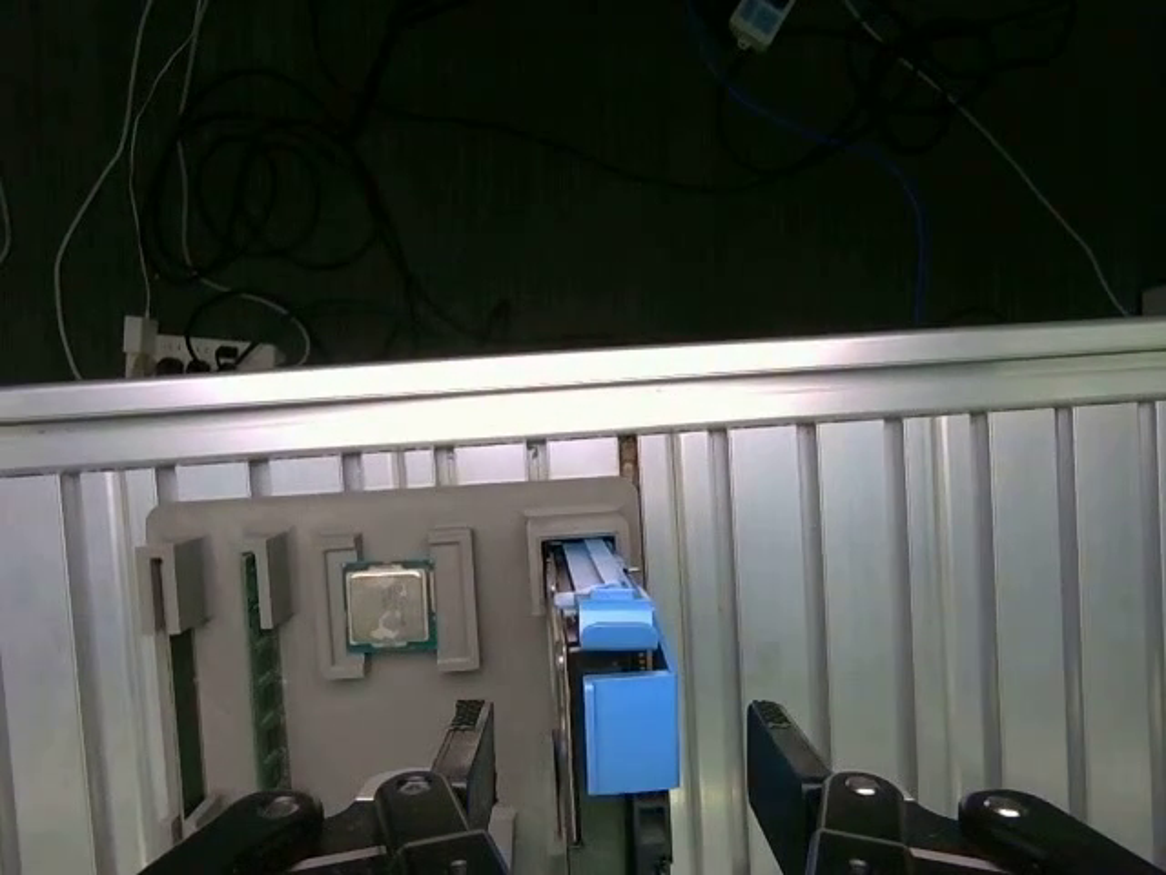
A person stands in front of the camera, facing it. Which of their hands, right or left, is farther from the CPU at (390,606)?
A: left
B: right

A: left

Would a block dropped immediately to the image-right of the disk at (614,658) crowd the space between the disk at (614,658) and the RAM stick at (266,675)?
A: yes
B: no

B: no

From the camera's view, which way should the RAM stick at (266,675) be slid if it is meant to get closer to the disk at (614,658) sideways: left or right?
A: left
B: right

B: right

